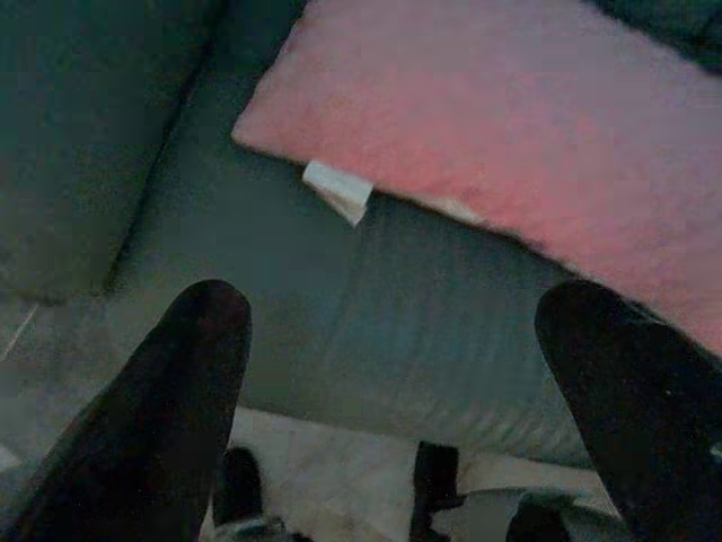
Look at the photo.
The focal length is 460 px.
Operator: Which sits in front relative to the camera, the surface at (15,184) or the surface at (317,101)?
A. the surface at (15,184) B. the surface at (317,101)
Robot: A
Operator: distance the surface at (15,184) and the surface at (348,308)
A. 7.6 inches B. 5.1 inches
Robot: A
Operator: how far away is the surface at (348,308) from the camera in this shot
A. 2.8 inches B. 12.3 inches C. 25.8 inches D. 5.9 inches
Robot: B
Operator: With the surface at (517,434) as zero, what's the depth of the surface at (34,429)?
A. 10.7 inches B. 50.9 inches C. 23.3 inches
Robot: A
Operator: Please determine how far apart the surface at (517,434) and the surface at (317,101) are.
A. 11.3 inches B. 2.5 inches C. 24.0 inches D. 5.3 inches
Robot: A
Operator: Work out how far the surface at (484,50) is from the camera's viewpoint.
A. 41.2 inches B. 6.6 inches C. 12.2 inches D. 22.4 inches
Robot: C
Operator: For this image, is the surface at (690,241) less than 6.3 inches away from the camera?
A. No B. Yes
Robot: A
